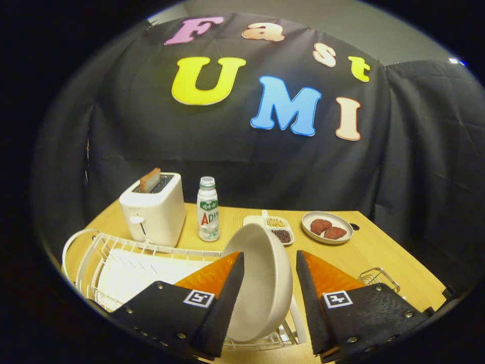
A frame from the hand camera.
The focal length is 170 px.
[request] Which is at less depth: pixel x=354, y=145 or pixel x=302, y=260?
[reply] Pixel x=302, y=260.
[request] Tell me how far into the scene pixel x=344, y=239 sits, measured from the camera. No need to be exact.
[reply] About 434 millimetres.
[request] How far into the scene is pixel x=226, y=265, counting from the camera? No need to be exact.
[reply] About 111 millimetres.
